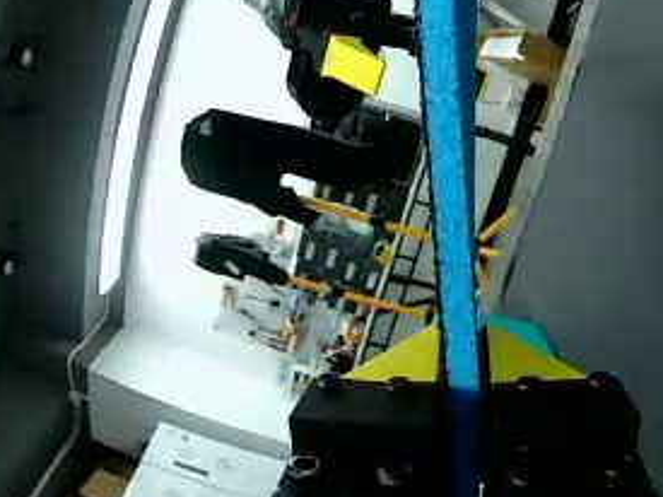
| estimated depth of the spot at pixel (198,211) (feet) | 11 |
| spatial distance the spot at pixel (198,211) to the spot at pixel (570,191) (feet) | 10 |
| viewer distance to the spot at pixel (244,230) (feet) | 11 |
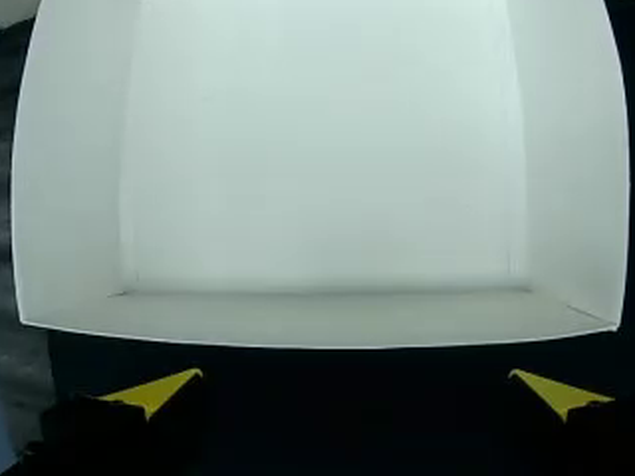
| estimated depth of the spot at pixel (227,205) (feet) | 1 |
| viewer distance to the spot at pixel (596,350) (feet) | 1 |
